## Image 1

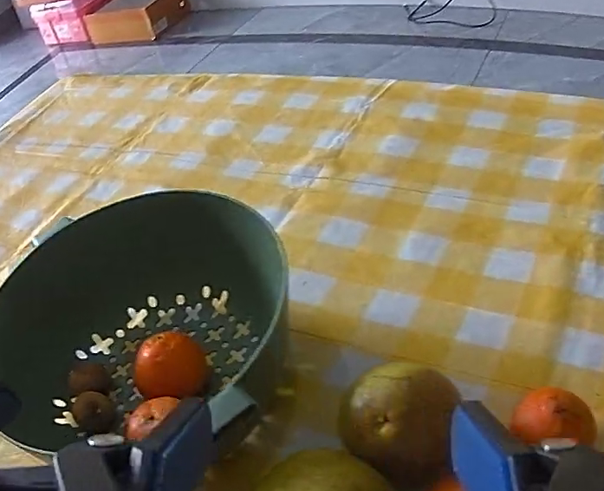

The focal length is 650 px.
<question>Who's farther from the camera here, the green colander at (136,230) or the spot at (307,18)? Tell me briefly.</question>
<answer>the spot at (307,18)</answer>
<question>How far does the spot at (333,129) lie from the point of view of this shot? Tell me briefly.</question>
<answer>Roughly 58.6 centimeters from the viewpoint.</answer>
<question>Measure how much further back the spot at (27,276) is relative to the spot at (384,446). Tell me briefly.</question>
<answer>Something like 12.2 centimeters.</answer>
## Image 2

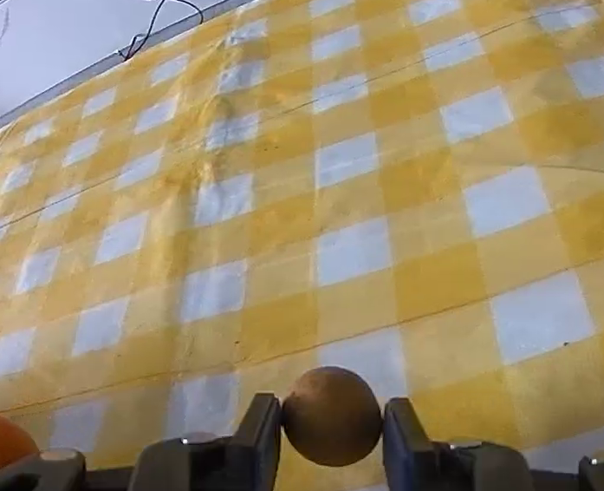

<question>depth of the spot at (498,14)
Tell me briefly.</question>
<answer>That's 32.1 centimeters.</answer>
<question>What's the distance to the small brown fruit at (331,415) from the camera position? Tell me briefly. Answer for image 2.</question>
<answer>It's about 12.9 centimeters away.</answer>
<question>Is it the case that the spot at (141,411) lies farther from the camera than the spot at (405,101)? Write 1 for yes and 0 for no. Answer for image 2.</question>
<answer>0</answer>
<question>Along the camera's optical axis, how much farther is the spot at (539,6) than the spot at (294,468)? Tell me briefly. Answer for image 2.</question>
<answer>Depth difference is 10.9 centimeters.</answer>
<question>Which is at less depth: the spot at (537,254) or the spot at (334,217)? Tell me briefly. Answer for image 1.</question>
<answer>The spot at (537,254) is closest.</answer>
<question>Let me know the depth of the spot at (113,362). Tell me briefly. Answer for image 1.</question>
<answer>I'd estimate 42.9 centimeters.</answer>
